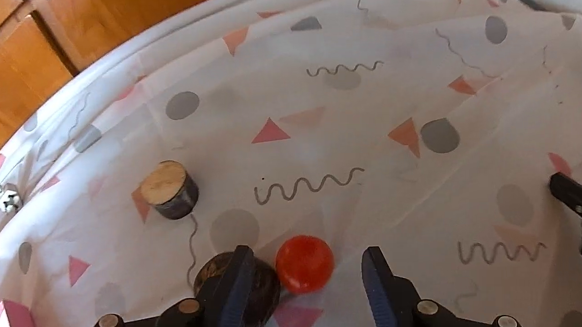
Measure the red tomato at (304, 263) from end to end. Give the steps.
Actual size ≈ 2.8 cm
Edges: (304, 235), (304, 293)
Size in pixels = 293 − 235 = 58 px
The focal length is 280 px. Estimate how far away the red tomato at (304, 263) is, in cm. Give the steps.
Distance = focal length × actual size ÷ size in pixels = 280 × 2.8 ÷ 58 = 13.5 cm
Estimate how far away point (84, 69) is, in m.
0.25
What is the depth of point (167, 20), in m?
0.27
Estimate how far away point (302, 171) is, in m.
0.18
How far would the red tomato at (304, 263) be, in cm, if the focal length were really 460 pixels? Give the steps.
Distance = focal length × actual size ÷ size in pixels = 460 × 2.8 ÷ 58 = 22.2 cm
